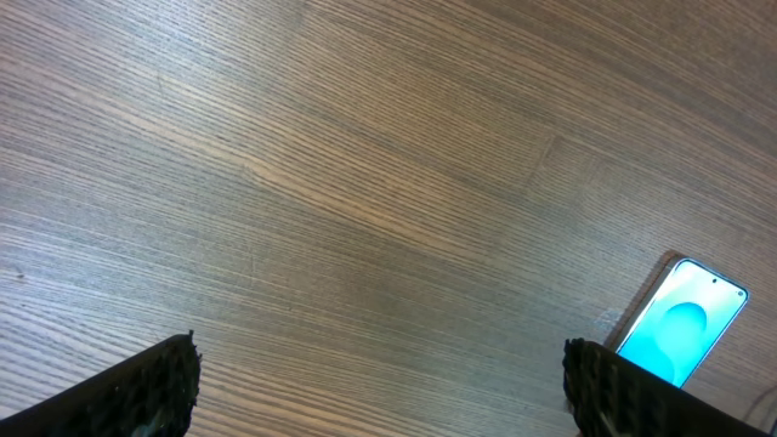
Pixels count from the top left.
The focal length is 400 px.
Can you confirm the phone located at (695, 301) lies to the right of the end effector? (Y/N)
Y
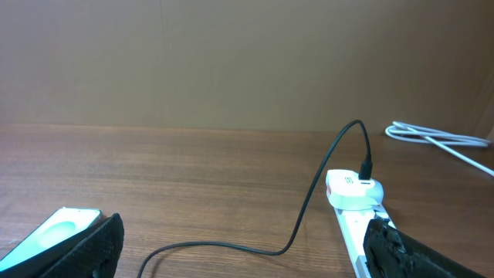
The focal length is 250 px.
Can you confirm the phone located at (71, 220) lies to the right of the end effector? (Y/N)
N
